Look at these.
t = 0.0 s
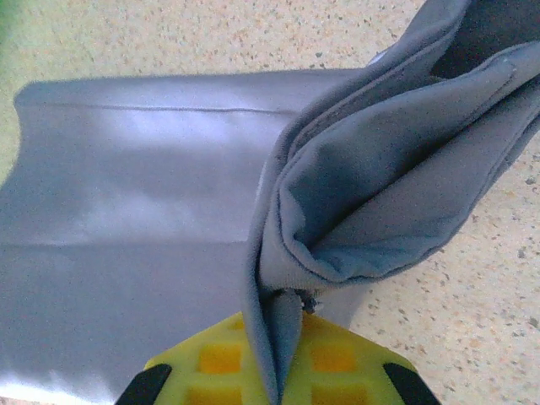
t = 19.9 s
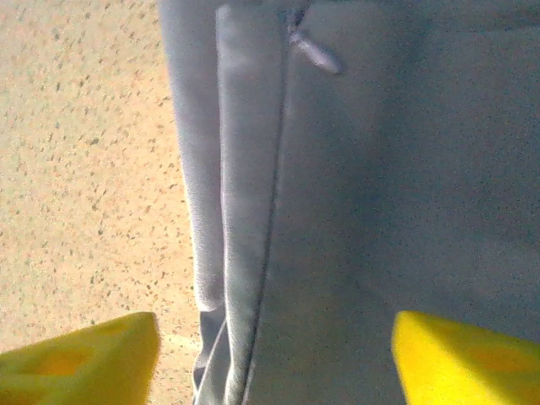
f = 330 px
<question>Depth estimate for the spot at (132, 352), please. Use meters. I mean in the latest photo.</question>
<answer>0.078 meters</answer>
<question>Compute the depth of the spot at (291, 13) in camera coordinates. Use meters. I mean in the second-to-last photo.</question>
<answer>0.237 meters</answer>
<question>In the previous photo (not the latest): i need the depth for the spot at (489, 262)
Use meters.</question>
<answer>0.161 meters</answer>
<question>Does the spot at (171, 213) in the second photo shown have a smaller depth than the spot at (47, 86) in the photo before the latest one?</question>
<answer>yep</answer>
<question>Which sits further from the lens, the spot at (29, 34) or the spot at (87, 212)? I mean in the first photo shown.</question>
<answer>the spot at (29, 34)</answer>
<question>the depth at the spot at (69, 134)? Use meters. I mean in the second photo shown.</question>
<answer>0.223 meters</answer>
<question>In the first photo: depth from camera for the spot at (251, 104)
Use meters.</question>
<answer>0.221 meters</answer>
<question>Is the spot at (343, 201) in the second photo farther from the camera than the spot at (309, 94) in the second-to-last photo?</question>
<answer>nope</answer>
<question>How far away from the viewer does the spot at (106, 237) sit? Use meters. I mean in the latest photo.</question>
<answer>0.224 meters</answer>
